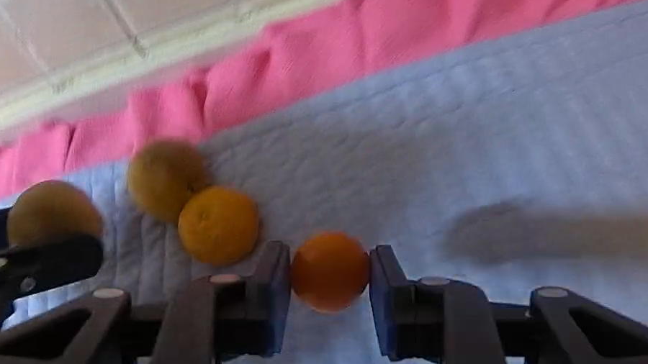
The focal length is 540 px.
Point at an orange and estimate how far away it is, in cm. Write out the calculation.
Pixel: (329, 265)
Endpoints: (301, 299), (358, 242)
Apparent span = sqrt((358 - 301)^2 + (299 - 242)^2) = 81 px
Actual span: about 2.1 cm
Distance from the camera = focal length * actual span / apparent span = 540 * 2.1 / 81 = 14.0 cm
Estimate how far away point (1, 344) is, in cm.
6.8
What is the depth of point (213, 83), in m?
0.321
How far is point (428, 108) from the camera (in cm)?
28.1
